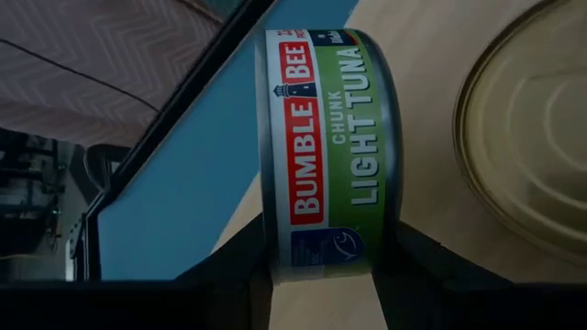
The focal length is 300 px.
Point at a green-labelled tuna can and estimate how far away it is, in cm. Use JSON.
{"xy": [328, 111], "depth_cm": 7.4}
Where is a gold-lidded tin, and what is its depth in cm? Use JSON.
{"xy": [520, 115], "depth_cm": 9.6}
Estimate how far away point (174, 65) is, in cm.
157.8
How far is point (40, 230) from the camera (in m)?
3.58
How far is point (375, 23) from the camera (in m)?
0.17
